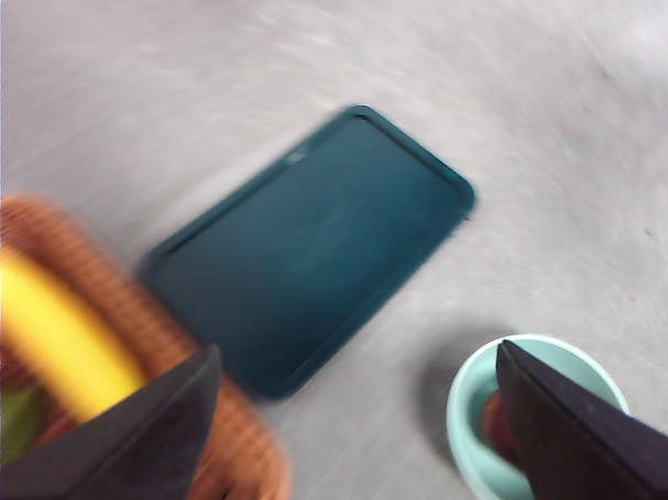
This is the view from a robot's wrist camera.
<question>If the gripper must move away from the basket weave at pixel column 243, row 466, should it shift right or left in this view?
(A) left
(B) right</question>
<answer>(B) right</answer>
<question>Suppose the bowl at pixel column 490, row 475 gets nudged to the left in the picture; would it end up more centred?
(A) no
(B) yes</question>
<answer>(B) yes</answer>
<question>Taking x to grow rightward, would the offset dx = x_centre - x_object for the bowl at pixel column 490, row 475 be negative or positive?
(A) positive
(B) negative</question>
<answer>(B) negative</answer>
